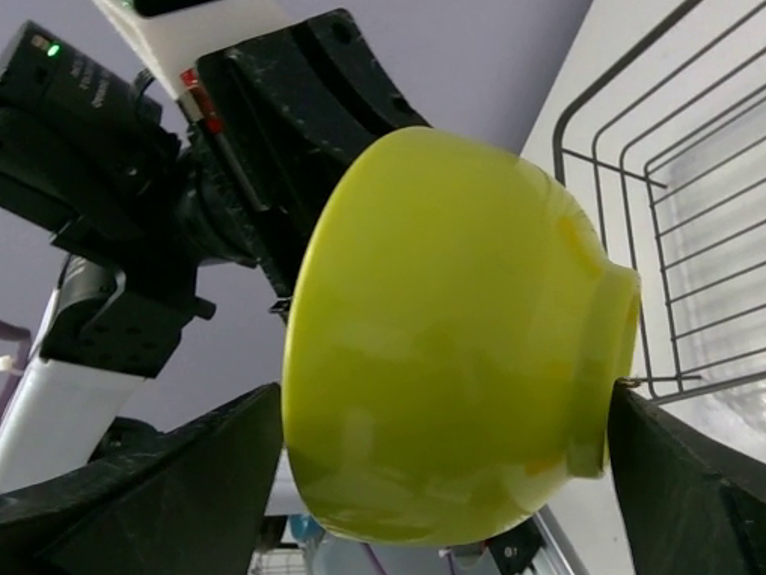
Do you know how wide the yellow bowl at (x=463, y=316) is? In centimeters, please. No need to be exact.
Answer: approximately 7 centimeters
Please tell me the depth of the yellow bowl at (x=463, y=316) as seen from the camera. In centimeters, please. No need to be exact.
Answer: approximately 12 centimeters
